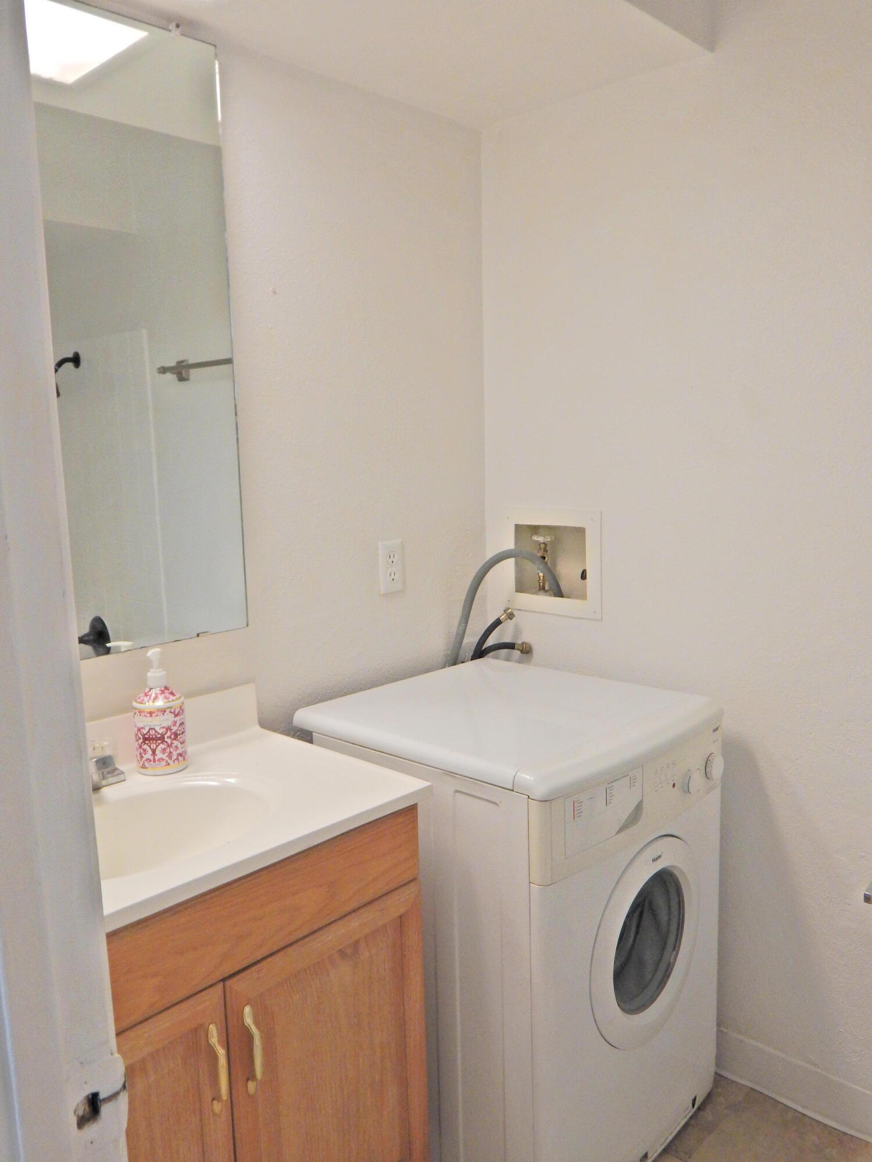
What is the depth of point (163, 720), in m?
1.542
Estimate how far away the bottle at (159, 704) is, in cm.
158.5
